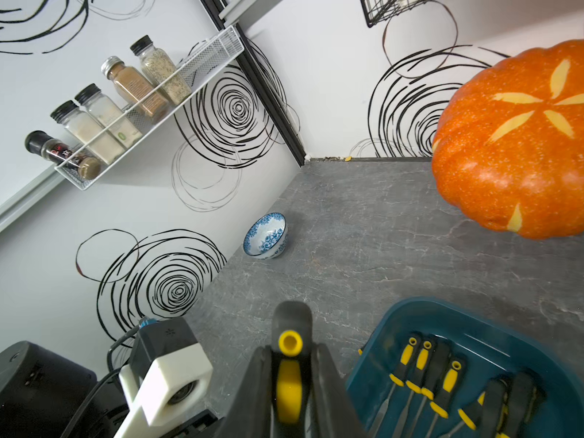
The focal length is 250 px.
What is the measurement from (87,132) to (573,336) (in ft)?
2.35

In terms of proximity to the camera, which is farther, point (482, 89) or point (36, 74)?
point (36, 74)

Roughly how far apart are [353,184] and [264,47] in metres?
0.42

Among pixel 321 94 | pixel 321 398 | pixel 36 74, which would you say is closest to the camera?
pixel 321 398

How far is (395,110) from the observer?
0.54 meters

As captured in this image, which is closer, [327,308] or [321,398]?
[321,398]

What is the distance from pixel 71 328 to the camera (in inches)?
21.18

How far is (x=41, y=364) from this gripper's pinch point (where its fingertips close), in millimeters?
190

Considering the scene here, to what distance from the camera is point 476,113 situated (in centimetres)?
30.6

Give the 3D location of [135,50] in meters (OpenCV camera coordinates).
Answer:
(-0.297, -0.298, 0.459)

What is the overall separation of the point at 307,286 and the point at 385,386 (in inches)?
8.11

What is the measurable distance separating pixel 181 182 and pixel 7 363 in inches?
20.13

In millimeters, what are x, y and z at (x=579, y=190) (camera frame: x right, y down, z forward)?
(284, -26, 244)

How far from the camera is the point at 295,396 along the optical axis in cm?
8.1

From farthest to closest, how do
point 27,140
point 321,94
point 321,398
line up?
point 321,94, point 27,140, point 321,398

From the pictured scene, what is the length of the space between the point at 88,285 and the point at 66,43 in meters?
0.46

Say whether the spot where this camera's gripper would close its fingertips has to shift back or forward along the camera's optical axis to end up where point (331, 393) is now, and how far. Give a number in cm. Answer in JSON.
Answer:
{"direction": "back", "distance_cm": 2.7}

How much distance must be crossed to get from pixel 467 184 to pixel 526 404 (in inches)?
8.39

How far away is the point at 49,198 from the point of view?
48.0 centimetres

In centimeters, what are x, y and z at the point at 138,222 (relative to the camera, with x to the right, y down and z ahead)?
(-37.0, 0.8, 58.7)

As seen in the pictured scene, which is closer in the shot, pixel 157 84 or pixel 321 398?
pixel 321 398

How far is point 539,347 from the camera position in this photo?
215mm

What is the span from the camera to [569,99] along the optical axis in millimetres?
261

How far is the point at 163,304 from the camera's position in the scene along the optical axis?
65.3cm

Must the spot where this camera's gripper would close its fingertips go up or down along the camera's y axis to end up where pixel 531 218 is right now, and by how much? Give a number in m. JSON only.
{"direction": "up", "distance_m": 0.051}

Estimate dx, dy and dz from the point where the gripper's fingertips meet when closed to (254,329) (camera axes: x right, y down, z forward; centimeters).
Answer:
(-7.2, 14.9, 37.8)

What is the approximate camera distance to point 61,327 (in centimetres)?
52.6
